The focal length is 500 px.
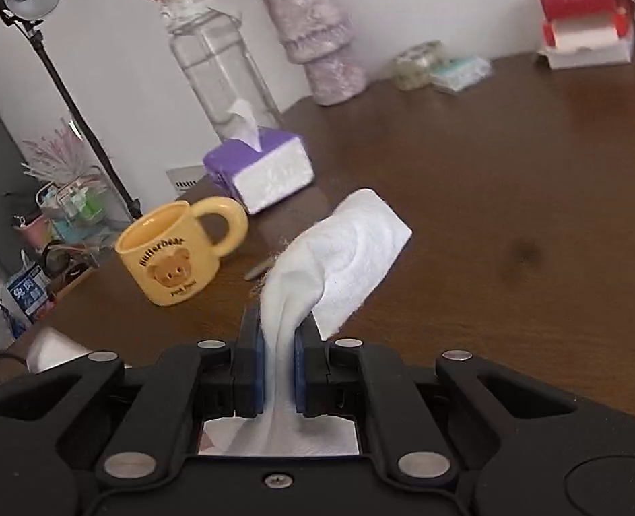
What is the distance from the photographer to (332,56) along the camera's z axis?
2.680 ft

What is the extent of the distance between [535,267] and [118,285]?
50.7 cm

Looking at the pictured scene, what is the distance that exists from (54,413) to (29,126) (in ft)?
8.099

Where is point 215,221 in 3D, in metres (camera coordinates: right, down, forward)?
(-0.125, -0.045, 0.607)

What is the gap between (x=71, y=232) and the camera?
1926 mm

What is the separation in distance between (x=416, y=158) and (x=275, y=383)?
1.587ft

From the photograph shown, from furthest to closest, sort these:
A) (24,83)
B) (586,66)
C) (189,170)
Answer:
(24,83), (189,170), (586,66)

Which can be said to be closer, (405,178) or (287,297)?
(287,297)

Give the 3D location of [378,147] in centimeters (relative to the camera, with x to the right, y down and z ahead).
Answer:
(7.9, -14.1, 62.9)

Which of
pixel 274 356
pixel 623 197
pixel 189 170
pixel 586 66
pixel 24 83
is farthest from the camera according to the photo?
pixel 24 83

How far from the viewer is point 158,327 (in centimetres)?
49.3

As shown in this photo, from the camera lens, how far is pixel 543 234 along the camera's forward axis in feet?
1.171

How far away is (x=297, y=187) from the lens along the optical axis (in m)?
0.613

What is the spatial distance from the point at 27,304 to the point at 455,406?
287.6cm

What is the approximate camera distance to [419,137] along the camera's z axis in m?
0.598

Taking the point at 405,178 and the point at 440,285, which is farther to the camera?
the point at 405,178

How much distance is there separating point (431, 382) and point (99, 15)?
58.53 inches

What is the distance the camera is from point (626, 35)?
488 mm

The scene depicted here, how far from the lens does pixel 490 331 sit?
310 millimetres

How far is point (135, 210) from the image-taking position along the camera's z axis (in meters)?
1.370

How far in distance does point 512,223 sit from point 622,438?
34.9 centimetres

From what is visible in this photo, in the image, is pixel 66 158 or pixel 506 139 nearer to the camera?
pixel 506 139

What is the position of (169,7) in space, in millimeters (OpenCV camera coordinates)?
(-205, -349, 617)
